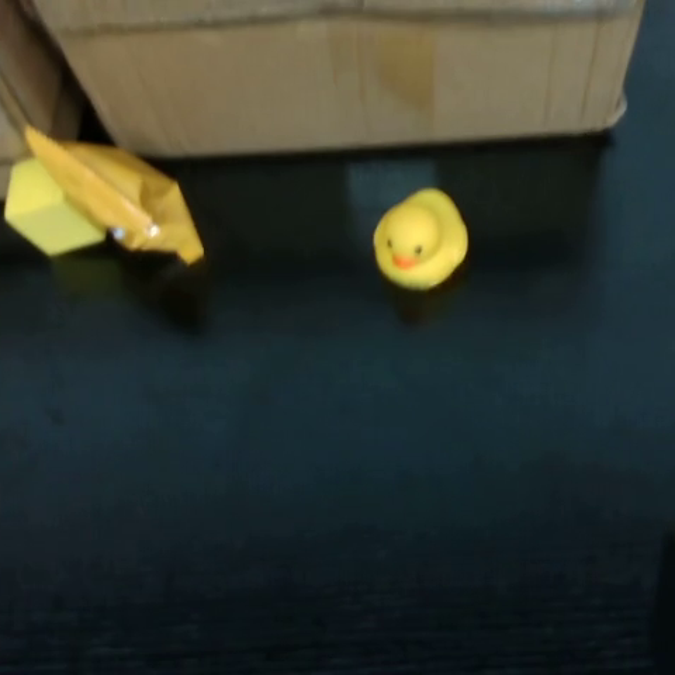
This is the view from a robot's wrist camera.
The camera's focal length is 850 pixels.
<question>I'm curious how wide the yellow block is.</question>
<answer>About 3.2 cm across.</answer>
